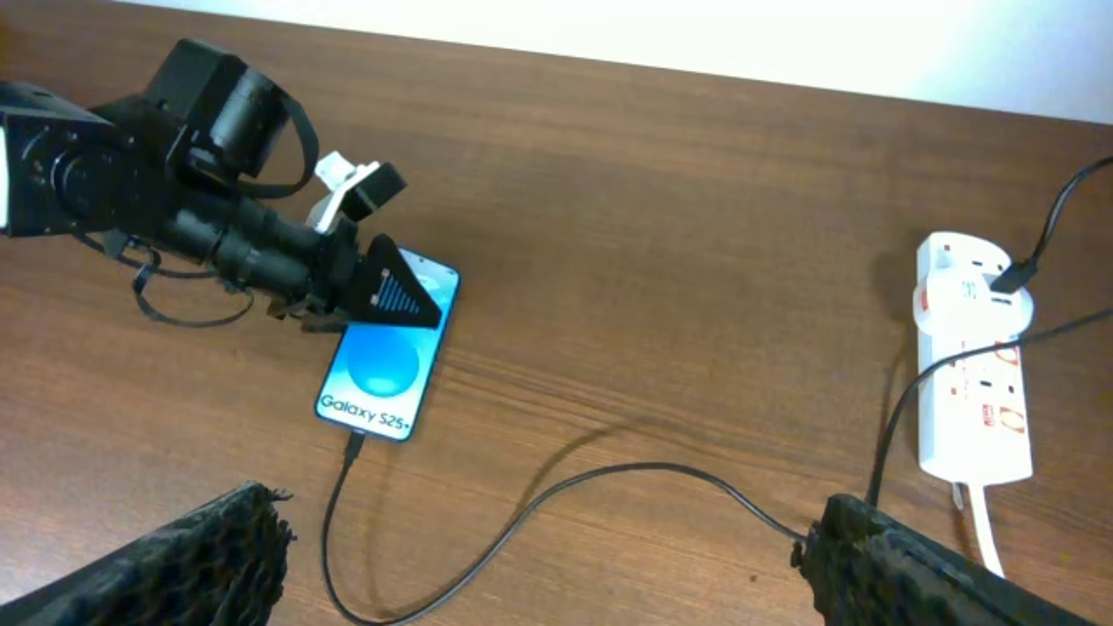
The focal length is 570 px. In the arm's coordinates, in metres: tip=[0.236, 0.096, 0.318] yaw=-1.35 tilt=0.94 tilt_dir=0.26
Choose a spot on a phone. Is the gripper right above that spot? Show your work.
Phone: pixel (379, 371)
Going straight down, the gripper lands at: (580, 598)
Gap right in the image ≈ -0.159 m
Gap up in the image ≈ 0.163 m
Image right, in the arm's axes = (cos(yaw), sin(yaw)) = (cos(-1.35), sin(-1.35)) = (0.219, -0.976)
Image up, in the arm's axes = (-sin(yaw), cos(yaw)) = (0.976, 0.219)
Move = gap right · image right + gap up · image up = -0.159 · (0.219, -0.976) + 0.163 · (0.976, 0.219) = (0.124, 0.191) m
New position = tip + move = (0.236, 0.096) + (0.124, 0.191) = (0.360, 0.287) m
Length of the move = √(0.124² + 0.191²) = 0.228 m
Lined up (within 0.02 m)? 0.228 ≥ 0.02, so no
